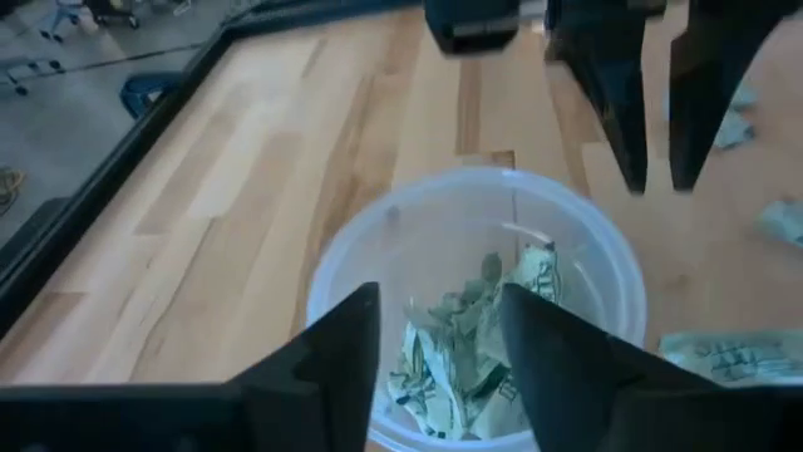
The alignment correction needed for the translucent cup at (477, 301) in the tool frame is 1.9 cm right and 2.8 cm down.
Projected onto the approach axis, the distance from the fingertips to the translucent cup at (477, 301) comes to 4.8 cm.
